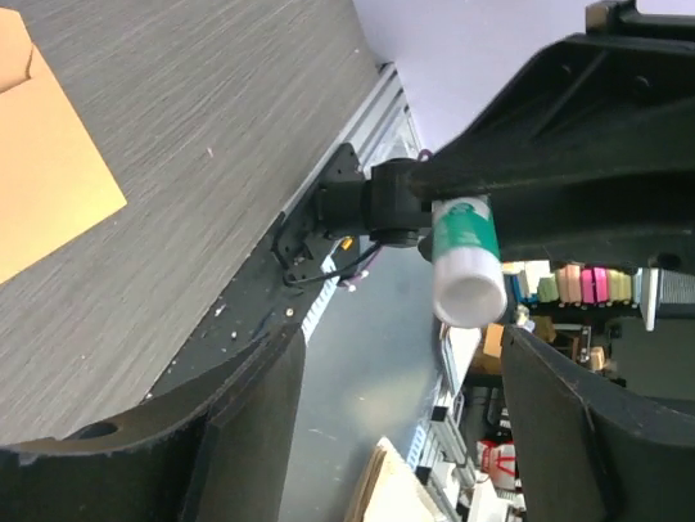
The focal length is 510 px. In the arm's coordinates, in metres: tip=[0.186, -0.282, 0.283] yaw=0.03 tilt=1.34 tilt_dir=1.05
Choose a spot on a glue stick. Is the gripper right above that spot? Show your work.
Glue stick: at (469, 287)
Spot straight below the gripper: (400, 325)
Error right in the picture ≈ -0.013 m, after correcting for the viewing angle (in raw pixels, the point is right of the landing spot)
Error up in the picture ≈ 0.009 m
Picture right, in the arm's axes = (cos(yaw), sin(yaw)) = (cos(0.03), sin(0.03)) = (1.000, 0.030)
Picture up, in the arm's axes = (-sin(yaw), cos(yaw)) = (-0.030, 1.000)
Move = error right * picture right + error up * picture up = -0.013 * (1.000, 0.030) + 0.009 * (-0.030, 1.000) = (-0.013, 0.009) m
Goal = tip + move = (0.186, -0.282) + (-0.013, 0.009) = (0.173, -0.273) m
Length of the move = sqrt((-0.013)^2 + 0.009^2) = 0.016 m
Lined up (within 0.02 m)? 0.016 < 0.02, so yes
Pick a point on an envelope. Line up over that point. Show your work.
Envelope: at (58, 187)
Spot straight below the gripper: (400, 325)
Error right in the picture ≈ 0.057 m, after correcting for the viewing angle (in raw pixels, the point is left of the landing spot)
Error up in the picture ≈ 0.082 m
Picture right, in the arm's axes = (cos(yaw), sin(yaw)) = (cos(0.03), sin(0.03)) = (1.000, 0.030)
Picture up, in the arm's axes = (-sin(yaw), cos(yaw)) = (-0.030, 1.000)
Move = error right * picture right + error up * picture up = 0.057 * (1.000, 0.030) + 0.082 * (-0.030, 1.000) = (0.055, 0.084) m
Goal = tip + move = (0.186, -0.282) + (0.055, 0.084) = (0.241, -0.198) m
Length of the move = sqrt(0.055^2 + 0.084^2) = 0.100 m
Lined up already (within 0.02 m)? 0.100 >= 0.02, so no
